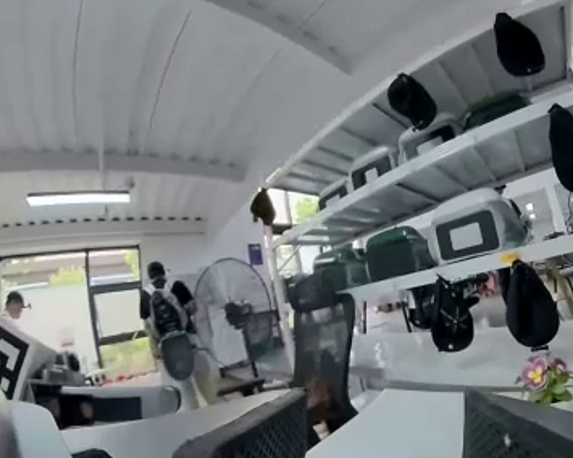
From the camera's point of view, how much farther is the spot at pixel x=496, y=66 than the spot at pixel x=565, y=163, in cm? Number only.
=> 38.9
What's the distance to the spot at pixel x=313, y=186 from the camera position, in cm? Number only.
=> 188.0
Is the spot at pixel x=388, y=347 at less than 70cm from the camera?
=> No.
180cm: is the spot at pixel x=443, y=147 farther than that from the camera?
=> No.
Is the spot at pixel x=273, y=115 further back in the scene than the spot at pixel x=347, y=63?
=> Yes.
